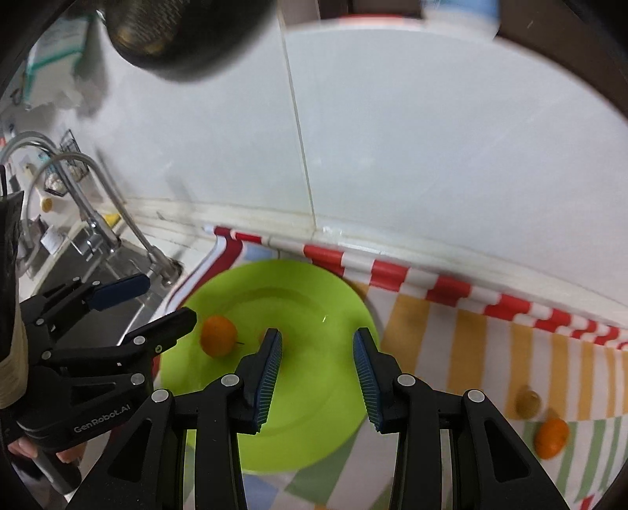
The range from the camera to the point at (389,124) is 0.147 metres.
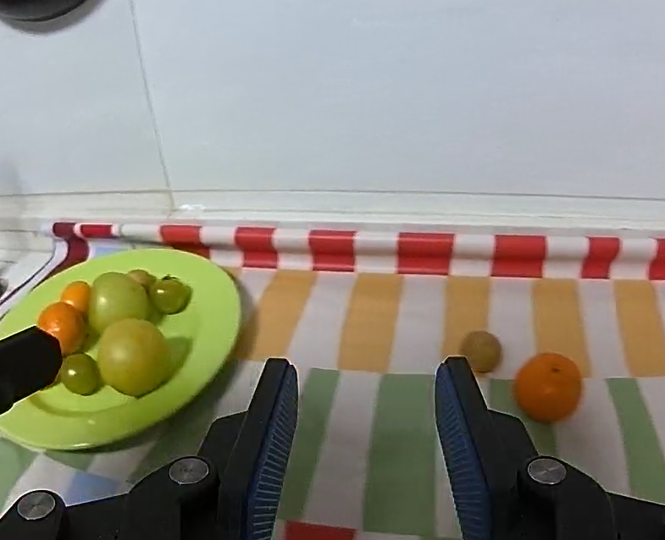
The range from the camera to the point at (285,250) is 0.439 metres.
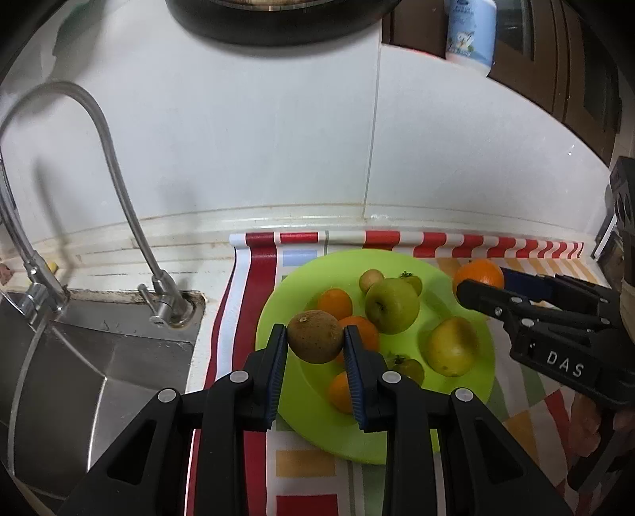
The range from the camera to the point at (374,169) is 0.245 metres.
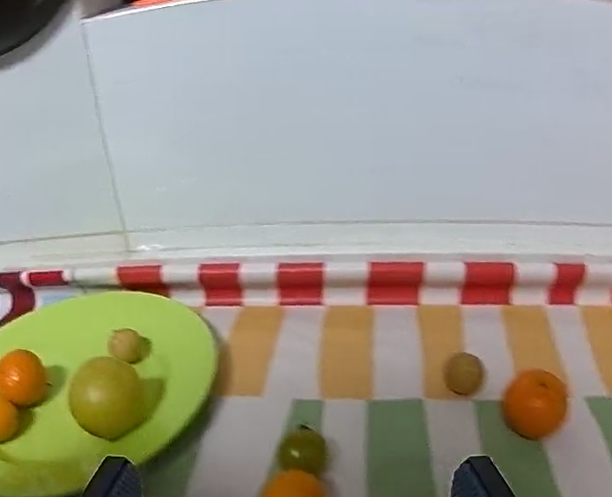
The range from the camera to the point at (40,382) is 0.337 metres.
